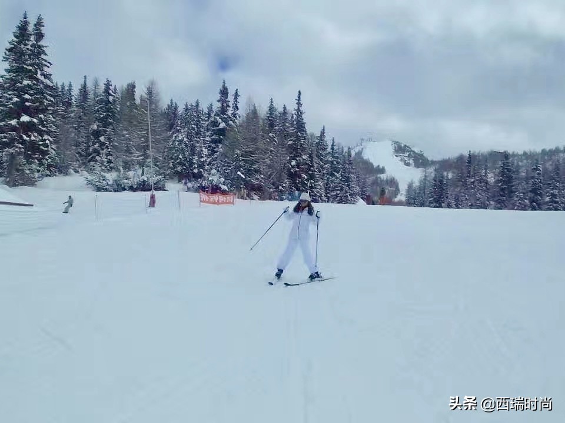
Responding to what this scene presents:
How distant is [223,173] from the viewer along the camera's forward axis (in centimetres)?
4650

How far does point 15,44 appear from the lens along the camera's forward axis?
100ft

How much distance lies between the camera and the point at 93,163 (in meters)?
46.5

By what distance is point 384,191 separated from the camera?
6294cm

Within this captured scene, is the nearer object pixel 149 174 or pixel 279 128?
pixel 149 174

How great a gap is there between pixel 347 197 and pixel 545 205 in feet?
89.7

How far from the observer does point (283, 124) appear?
53.7 meters

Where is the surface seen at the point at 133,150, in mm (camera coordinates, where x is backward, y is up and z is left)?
(-46906, 8091, 19740)

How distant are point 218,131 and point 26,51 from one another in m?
24.6

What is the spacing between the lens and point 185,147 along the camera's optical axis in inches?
2127

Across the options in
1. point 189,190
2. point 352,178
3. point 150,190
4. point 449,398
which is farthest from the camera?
point 352,178

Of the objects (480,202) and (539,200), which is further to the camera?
(480,202)

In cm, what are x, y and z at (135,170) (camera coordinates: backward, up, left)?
(-4441, 522, 1854)

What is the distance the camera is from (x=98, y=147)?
47719 millimetres

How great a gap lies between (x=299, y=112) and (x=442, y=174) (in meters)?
30.2

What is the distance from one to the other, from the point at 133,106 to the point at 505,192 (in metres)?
57.3

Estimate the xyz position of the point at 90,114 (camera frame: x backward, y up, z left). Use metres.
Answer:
(-59.59, 16.34, 32.33)

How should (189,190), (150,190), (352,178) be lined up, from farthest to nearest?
(352,178)
(189,190)
(150,190)

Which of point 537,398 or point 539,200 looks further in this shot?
point 539,200

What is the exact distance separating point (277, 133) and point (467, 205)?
33.7m

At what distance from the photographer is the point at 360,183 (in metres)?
78.4

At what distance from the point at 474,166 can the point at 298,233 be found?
6761 cm

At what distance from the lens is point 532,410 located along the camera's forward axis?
3.29 metres
